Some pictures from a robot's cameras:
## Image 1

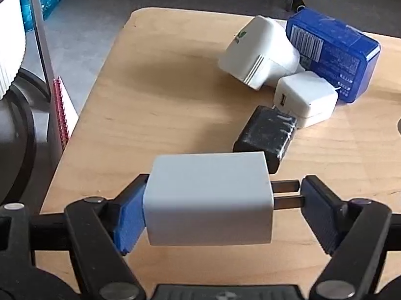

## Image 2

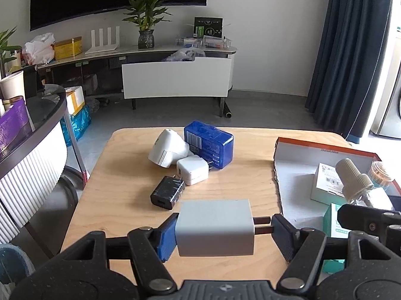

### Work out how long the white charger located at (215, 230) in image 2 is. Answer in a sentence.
At its longest, the white charger located at (215, 230) in image 2 measures roughly 0.057 m.

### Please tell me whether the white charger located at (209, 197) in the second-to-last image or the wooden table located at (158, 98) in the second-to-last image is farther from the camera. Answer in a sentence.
Of the two, the white charger located at (209, 197) in the second-to-last image and the wooden table located at (158, 98) in the second-to-last image, the farther is the wooden table.

